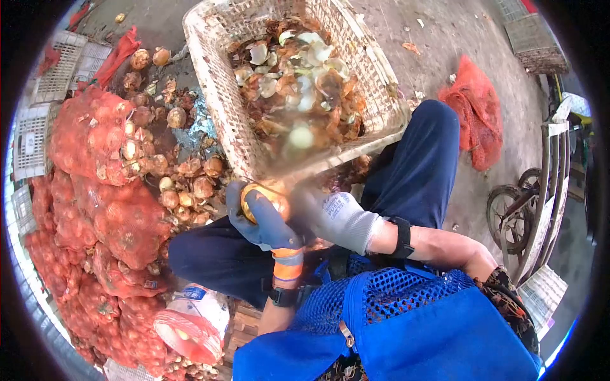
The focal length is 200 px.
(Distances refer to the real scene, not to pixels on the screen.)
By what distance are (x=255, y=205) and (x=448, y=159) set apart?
318 mm

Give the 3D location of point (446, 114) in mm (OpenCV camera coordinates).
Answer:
(238, -132, 237)

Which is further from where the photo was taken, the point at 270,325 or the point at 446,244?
the point at 270,325

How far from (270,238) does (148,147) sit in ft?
2.141

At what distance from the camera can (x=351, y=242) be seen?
0.269 meters

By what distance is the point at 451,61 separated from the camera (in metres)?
0.495

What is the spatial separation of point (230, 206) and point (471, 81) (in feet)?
3.229

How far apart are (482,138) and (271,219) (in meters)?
0.854

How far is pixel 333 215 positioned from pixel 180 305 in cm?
68.7

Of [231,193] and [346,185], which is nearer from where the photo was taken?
[231,193]

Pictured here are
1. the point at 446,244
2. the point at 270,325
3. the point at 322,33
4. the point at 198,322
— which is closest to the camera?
the point at 446,244

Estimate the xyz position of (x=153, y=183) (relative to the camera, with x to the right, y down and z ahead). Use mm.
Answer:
(-629, -45, 650)

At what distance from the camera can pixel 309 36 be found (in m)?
0.427

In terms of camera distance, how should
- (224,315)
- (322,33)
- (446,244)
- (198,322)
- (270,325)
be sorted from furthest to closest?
(224,315)
(198,322)
(322,33)
(270,325)
(446,244)

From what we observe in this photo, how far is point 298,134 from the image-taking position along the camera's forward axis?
48.9 centimetres

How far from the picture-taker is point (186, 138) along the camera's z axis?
60.9cm

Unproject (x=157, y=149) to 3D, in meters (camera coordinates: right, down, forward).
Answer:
(-0.577, -0.181, 0.611)

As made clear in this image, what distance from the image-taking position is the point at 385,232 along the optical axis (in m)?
0.257

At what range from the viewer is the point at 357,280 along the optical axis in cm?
21.1

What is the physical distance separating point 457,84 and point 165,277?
1.574 m

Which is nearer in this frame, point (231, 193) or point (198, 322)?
point (231, 193)

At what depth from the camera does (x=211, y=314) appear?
22.99 inches

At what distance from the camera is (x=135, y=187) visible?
55.2 centimetres
